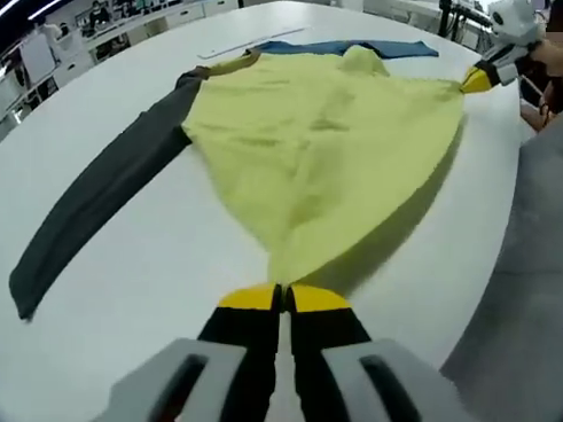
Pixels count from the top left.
Distance from camera: which is greater, the blue sleeve near (398, 49) or the white table near (132, 303)? Tell me briefly. -> Looks like the blue sleeve.
Distance from camera: which is greater, the point at (102, 337) or the dark grey sleeve near (86, 217)? Tell me briefly. -> Looks like the dark grey sleeve near (86, 217).
Distance from camera: which is greater, the point at (126, 118) or the garment near (315, 142)? Tell me briefly. -> Looks like the point at (126, 118).
Distance from camera: which is greater, the point at (159, 193) or the point at (166, 334)? Tell me briefly. -> Looks like the point at (159, 193).
Distance from camera: which is greater, the point at (329, 173) or the point at (153, 155)? Tell me briefly. -> Looks like the point at (153, 155).
Where along the depth axis is the point at (194, 189), counting from the camera? Tell me briefly. -> I'd say 8.3 inches.
What's the spatial distance between the dark grey sleeve near (86, 217) and the garment near (315, 142)? Tell me briefly. -> Straight line: 9.8 inches.
